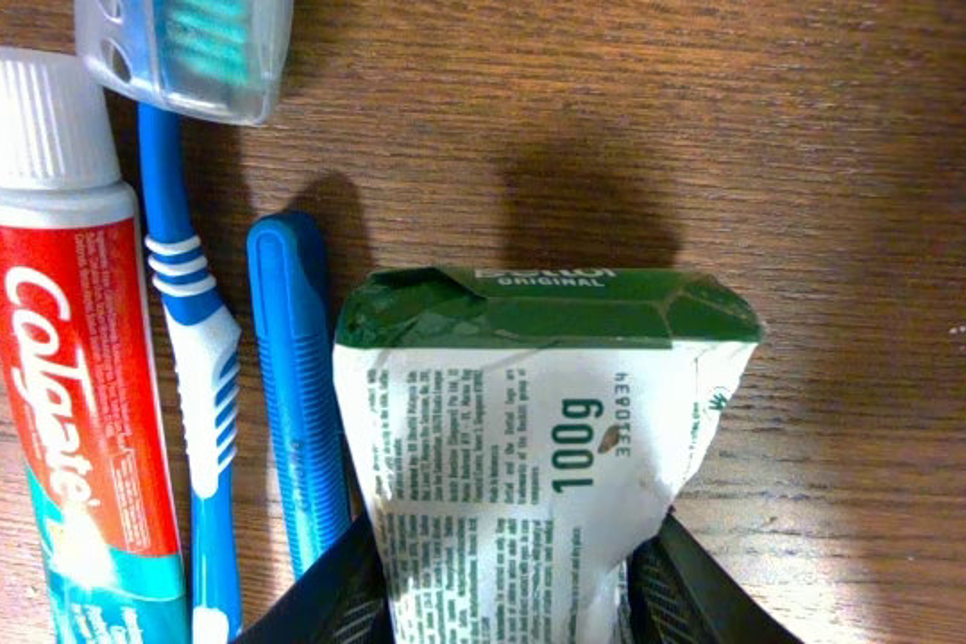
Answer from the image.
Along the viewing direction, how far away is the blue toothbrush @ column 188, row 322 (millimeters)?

approx. 100 millimeters

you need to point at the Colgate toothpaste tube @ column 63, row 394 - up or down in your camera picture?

up

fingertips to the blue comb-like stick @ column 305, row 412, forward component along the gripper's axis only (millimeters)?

approx. 15 millimeters

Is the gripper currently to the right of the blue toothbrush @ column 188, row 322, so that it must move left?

yes

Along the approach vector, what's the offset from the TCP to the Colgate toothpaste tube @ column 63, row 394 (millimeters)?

approx. 11 millimeters

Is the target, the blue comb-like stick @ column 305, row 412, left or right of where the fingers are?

left

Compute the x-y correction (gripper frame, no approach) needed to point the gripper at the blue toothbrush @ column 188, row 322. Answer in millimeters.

56 millimeters left / 28 millimeters up

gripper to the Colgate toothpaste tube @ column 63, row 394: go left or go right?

left

